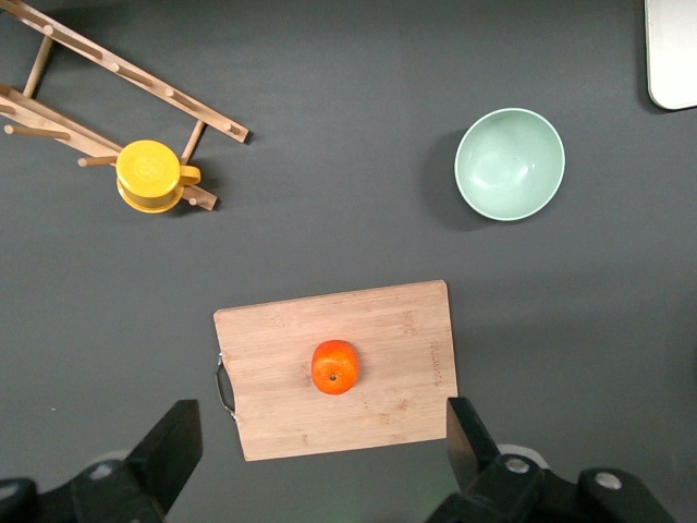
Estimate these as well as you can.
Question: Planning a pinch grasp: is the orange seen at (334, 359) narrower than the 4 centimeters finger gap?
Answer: no

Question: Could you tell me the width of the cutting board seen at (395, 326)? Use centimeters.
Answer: 32.5 centimeters

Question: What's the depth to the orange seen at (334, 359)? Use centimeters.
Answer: 55.3 centimeters

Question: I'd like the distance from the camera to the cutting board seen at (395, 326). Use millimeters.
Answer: 597 millimeters

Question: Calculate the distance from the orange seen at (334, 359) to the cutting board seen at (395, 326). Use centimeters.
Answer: 10.2 centimeters

